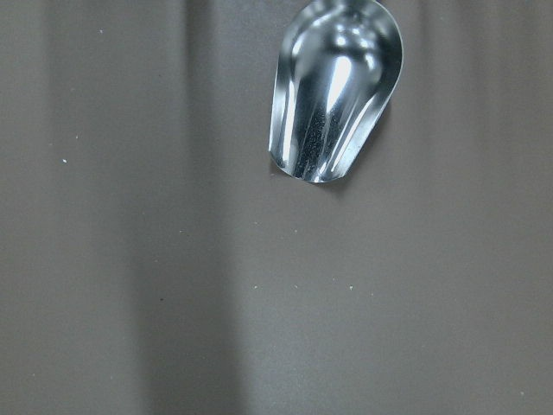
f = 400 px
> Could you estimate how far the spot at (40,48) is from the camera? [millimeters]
Approximately 351mm
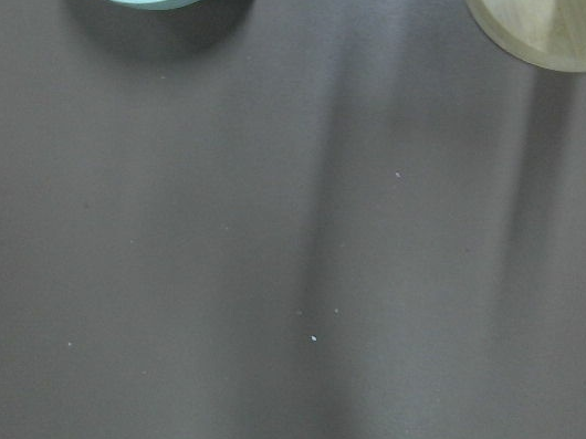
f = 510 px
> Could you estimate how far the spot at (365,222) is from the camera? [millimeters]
Approximately 331mm
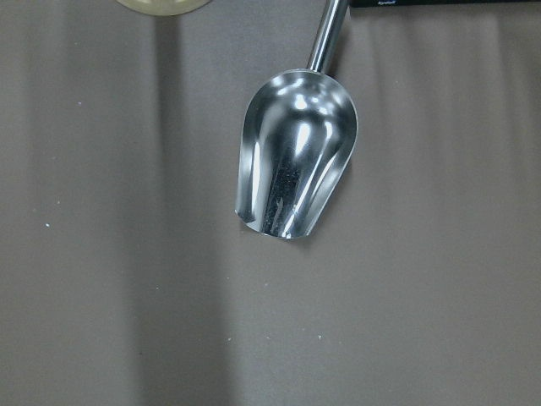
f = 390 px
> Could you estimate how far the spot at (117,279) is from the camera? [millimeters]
Approximately 365mm
